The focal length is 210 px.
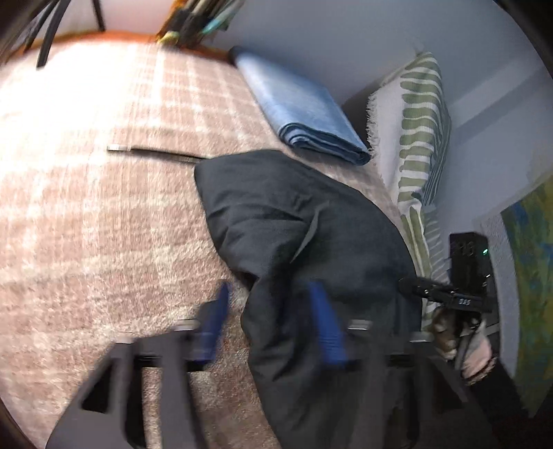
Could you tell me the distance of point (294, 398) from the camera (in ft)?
0.335

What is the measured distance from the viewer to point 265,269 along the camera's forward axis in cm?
13.1

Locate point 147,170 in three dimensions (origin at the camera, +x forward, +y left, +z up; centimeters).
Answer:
(13.6, 9.5, 4.3)

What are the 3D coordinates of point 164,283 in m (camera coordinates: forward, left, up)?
(0.118, 0.068, -0.036)

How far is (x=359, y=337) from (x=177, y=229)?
0.421 feet

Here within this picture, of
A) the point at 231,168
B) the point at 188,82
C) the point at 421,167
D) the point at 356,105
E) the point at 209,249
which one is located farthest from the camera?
the point at 356,105

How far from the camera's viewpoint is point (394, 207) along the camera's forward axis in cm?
47.8

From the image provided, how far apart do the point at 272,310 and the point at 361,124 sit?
644 millimetres

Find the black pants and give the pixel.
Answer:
[311, 221]

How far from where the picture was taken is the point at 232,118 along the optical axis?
0.746ft

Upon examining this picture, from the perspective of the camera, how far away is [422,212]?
495mm

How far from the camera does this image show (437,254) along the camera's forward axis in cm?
81.9

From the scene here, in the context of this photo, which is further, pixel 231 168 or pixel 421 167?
pixel 421 167

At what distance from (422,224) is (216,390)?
607 millimetres

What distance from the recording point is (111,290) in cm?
9.2

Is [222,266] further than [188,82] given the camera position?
No

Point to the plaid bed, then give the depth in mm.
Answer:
[103, 214], 104 mm

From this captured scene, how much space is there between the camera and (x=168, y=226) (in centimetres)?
13.4

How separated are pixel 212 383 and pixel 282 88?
1.300ft
